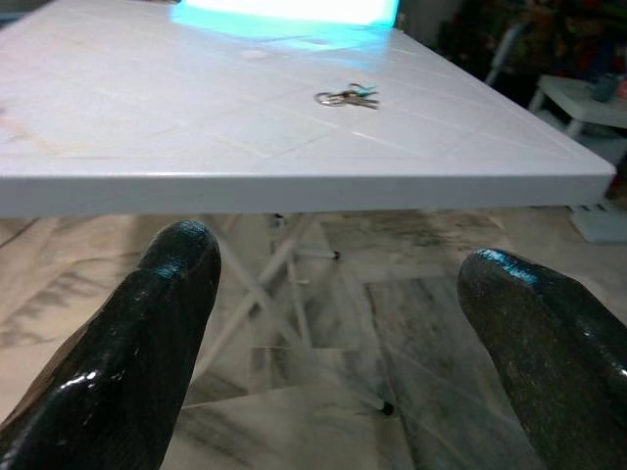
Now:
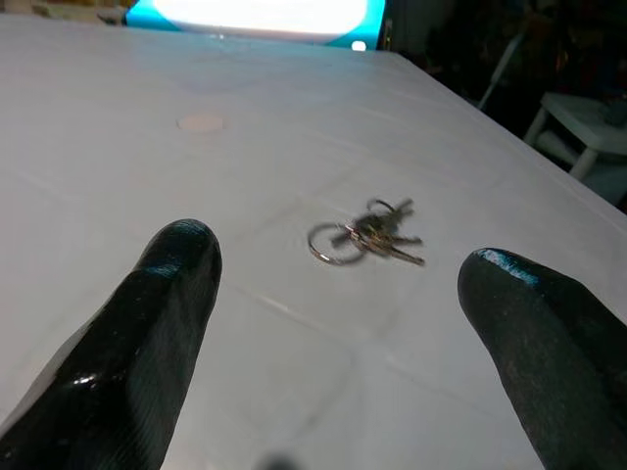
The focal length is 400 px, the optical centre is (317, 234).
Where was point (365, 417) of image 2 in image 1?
[366, 143]
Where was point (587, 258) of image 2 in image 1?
[499, 118]
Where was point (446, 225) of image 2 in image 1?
[418, 100]
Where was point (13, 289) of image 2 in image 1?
[201, 100]
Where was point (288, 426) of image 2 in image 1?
[332, 141]
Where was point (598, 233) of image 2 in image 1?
[512, 111]
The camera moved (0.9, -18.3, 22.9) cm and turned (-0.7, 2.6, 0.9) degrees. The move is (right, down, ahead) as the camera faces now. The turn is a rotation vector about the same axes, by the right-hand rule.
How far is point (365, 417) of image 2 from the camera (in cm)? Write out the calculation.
Same point in image 1: (366, 143)
Lens distortion: small
With the camera's turn undone = (366, 143) rotated by (0.7, -2.6, -0.9) degrees = (346, 138)
Disparity in y = 138 - 417 = -279 px
Pixels from centre = 138 - 234 = -96 px
Depth = (focal length * move down - pixels from centre * move ahead) / disparity = (400 * (-18.3) - (-96) * 22.9) / (-279) = (-7320 - (-2198.4)) / (-279) = -5121.6 / (-279) = 18.4 cm
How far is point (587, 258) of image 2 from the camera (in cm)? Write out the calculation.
Same point in image 1: (499, 118)
Lens distortion: small
With the camera's turn undone = (499, 118) rotated by (0.7, -2.6, -0.9) degrees = (476, 112)
Disparity in y = 112 - 258 = -146 px
Pixels from centre = 112 - 234 = -122 px
Depth = (focal length * move down - pixels from centre * move ahead) / disparity = (400 * (-18.3) - (-122) * 22.9) / (-146) = (-7320 - (-2793.8)) / (-146) = -4526.2 / (-146) = 31.0 cm
